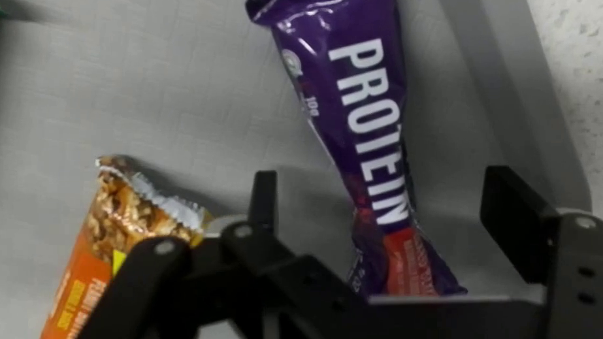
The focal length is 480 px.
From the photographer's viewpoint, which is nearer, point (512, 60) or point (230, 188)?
point (512, 60)

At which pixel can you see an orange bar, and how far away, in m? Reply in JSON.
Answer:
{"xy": [93, 263], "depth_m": 0.172}

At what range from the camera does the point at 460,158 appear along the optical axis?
18.1 cm

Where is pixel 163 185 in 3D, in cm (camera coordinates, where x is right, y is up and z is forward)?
(-5.3, -0.6, 18.5)

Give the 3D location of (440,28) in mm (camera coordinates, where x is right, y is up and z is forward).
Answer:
(47, 47, 158)

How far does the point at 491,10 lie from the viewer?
143 mm

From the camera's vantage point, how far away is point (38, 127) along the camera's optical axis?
17.2 cm

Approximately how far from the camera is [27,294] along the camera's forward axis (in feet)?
0.687

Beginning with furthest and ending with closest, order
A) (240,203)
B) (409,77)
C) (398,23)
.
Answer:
(240,203) → (409,77) → (398,23)

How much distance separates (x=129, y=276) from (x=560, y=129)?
14.1 cm

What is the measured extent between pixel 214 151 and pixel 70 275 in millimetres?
70

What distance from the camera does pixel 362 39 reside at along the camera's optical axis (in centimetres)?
14.0

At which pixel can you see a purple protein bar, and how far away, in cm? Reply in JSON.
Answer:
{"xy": [358, 125], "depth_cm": 14.3}

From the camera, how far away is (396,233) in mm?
153

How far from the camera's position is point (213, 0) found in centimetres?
15.2

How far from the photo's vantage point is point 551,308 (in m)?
0.084

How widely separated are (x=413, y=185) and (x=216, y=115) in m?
0.080

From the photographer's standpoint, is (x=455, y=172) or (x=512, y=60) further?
(x=455, y=172)

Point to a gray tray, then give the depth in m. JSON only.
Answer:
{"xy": [132, 93], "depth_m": 0.167}

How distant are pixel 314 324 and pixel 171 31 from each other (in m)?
0.114
